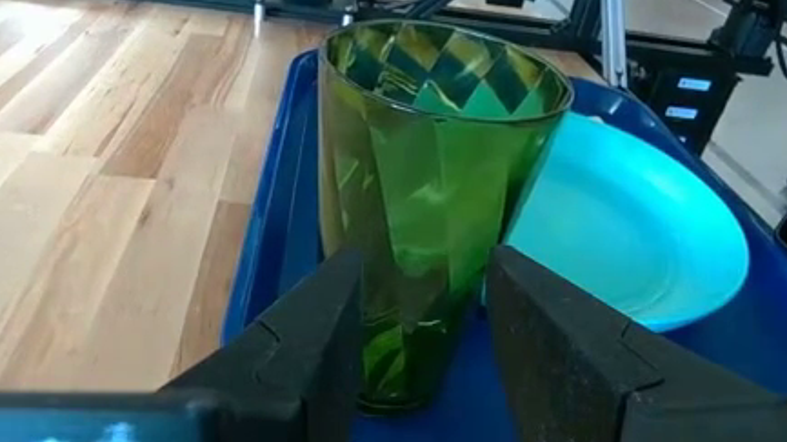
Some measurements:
Question: Shift needed to aim at the tray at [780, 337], excluding any forward motion?
A) right: 234 mm, down: 160 mm
B) left: 234 mm, up: 160 mm
C) left: 234 mm, down: 160 mm
D) right: 234 mm, up: 160 mm
Answer: A

Question: How far is the green cup from my fingertips?
A) 84 mm
B) 44 mm
Answer: A

Question: What's the approach-axis offset to the tray from the fingertips?
A) 62 mm
B) 203 mm
C) 34 mm
D) 112 mm
Answer: B

